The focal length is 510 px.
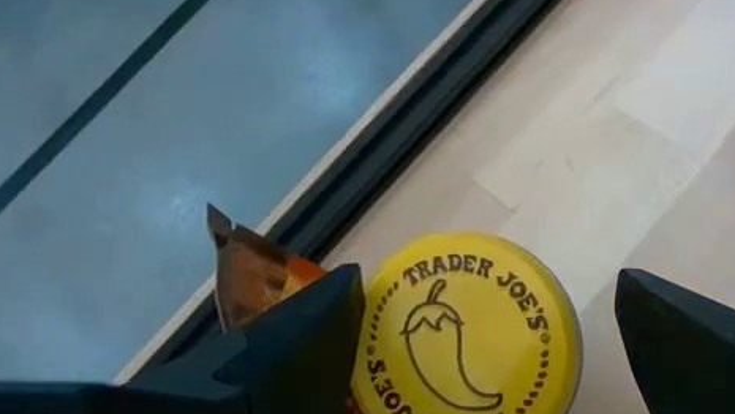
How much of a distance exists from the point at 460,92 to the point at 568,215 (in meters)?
0.07

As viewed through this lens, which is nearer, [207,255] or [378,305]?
[378,305]

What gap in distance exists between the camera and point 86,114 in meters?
1.54

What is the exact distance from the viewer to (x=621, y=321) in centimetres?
9.7

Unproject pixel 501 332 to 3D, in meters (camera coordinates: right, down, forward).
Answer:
(0.026, 0.024, 0.097)

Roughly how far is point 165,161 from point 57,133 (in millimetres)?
393

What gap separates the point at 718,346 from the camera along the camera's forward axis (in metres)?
0.07

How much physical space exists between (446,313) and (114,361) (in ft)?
4.44

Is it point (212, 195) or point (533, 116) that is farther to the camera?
point (212, 195)

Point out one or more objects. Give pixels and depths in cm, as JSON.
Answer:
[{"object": "yellow-lidded spice jar", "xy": [460, 348], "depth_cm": 9.9}, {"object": "orange packet", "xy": [258, 277], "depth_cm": 13.5}, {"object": "black rail", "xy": [438, 87], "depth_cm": 22.6}]

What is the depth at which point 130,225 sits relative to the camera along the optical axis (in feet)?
4.50

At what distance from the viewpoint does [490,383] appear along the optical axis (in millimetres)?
96

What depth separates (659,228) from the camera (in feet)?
0.63

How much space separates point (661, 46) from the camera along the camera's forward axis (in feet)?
0.70

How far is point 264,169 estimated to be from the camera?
129.3 cm

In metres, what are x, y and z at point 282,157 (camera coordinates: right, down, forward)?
(-0.204, -0.122, 1.288)

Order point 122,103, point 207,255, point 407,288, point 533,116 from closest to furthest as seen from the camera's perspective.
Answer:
point 407,288
point 533,116
point 207,255
point 122,103

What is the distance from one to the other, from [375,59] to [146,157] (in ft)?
2.16
